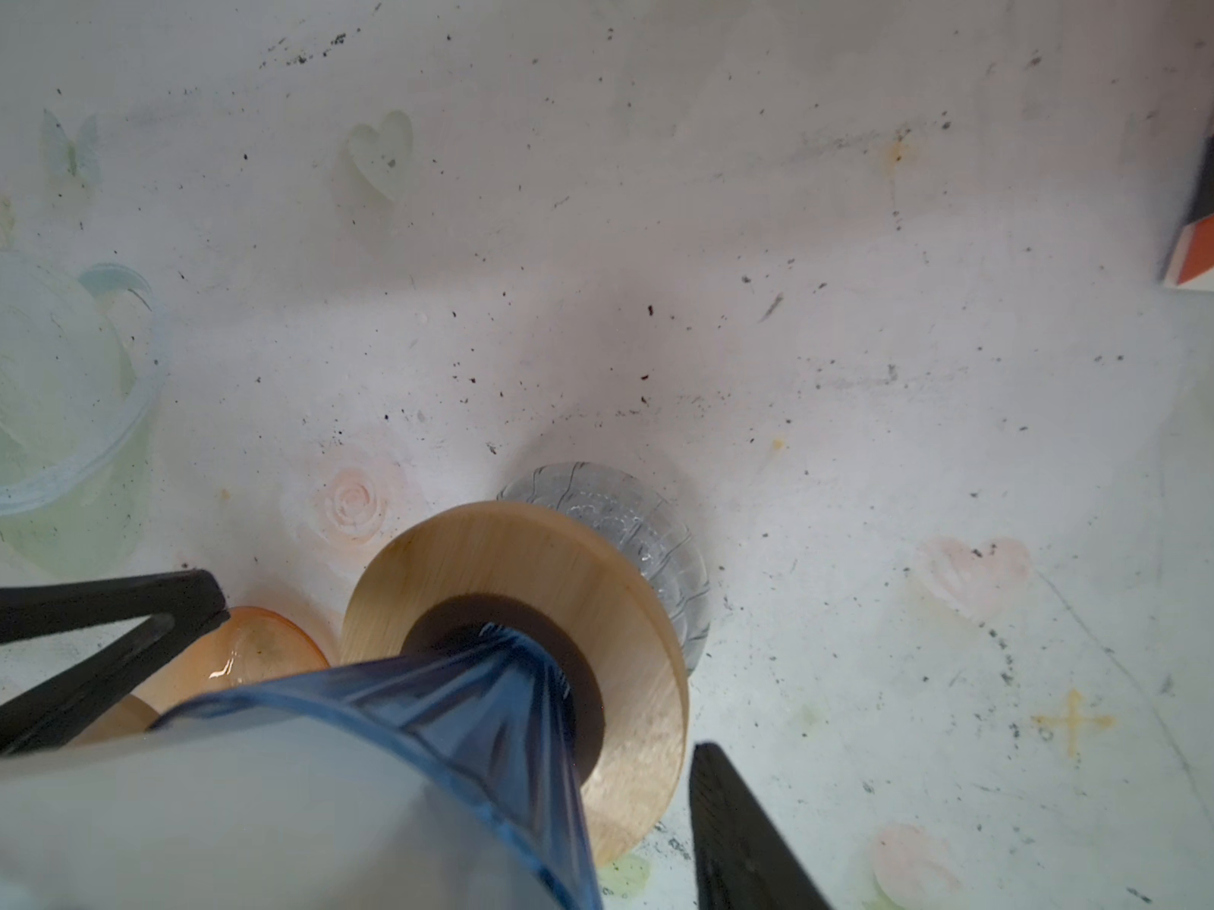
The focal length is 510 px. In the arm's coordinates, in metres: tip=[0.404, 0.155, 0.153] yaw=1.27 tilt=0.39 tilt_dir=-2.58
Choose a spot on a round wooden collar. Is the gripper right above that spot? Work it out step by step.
Round wooden collar: at (513, 560)
Going straight down, the gripper lands at: (621, 674)
Error right in the picture: about -0.028 m
Error up in the picture: about 0.025 m
Picture right, in the arm's axes = (cos(yaw), sin(yaw)) = (cos(1.27), sin(1.27)) = (0.296, 0.955)
Picture up, in the arm's axes = (-sin(yaw), cos(yaw)) = (-0.955, 0.296)
Move = error right * picture right + error up * picture up = -0.028 * (0.296, 0.955) + 0.025 * (-0.955, 0.296) = (-0.032, -0.019) m
Target = tip + move = (0.404, 0.155) + (-0.032, -0.019) = (0.372, 0.136) m
Distance to move = sqrt((-0.032)^2 + (-0.019)^2) = 0.037 m
Lined up (within 0.02 m)? 0.037 >= 0.02, so no
